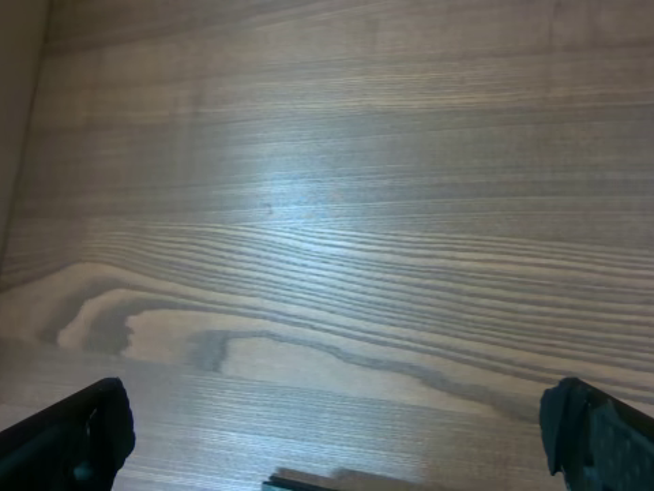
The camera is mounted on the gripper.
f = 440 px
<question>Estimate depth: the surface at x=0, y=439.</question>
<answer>The camera sees the surface at x=0, y=439 at a depth of 2.7 in.</answer>
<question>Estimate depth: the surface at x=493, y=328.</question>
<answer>The camera sees the surface at x=493, y=328 at a depth of 14.5 in.</answer>
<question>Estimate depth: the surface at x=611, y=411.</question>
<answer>The camera sees the surface at x=611, y=411 at a depth of 3.0 in.</answer>
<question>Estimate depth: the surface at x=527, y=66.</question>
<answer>The camera sees the surface at x=527, y=66 at a depth of 15.5 in.</answer>
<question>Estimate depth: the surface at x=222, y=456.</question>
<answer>The camera sees the surface at x=222, y=456 at a depth of 17.1 in.</answer>
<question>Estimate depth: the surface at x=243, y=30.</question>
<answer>The camera sees the surface at x=243, y=30 at a depth of 19.9 in.</answer>
